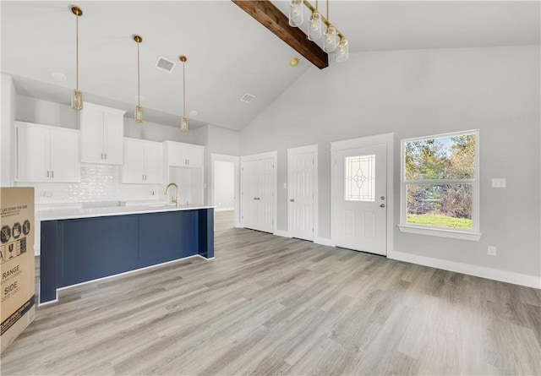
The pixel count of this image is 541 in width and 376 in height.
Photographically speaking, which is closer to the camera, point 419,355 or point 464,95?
point 419,355

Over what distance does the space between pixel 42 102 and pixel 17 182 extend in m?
1.61

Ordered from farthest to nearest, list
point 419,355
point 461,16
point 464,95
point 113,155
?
point 113,155, point 464,95, point 461,16, point 419,355

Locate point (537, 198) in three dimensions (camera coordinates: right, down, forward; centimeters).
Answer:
(325, 12, 281)

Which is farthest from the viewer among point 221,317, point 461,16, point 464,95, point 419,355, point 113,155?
point 113,155

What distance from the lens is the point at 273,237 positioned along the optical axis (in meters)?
5.46

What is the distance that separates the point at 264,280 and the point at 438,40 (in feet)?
13.2

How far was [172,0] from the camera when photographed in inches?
118

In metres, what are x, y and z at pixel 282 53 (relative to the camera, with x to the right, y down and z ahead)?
(0.24, -2.61, 4.48)

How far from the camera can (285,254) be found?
4.14 meters

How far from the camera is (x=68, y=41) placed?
3158 millimetres

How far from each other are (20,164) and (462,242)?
23.2 feet

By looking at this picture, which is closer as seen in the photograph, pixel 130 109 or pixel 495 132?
pixel 495 132

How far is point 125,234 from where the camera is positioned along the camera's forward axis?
3.14 m

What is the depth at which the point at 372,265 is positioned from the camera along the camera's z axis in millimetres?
3586

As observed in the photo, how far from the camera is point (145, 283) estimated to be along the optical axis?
2.89m

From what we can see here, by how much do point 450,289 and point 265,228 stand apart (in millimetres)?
4041

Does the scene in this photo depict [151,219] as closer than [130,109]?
Yes

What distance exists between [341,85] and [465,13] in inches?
82.9

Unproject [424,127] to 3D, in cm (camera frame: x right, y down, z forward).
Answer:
(239, -94, 357)

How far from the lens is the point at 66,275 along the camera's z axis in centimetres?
270

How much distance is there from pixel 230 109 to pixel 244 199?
2.48m

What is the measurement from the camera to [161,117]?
5520 mm
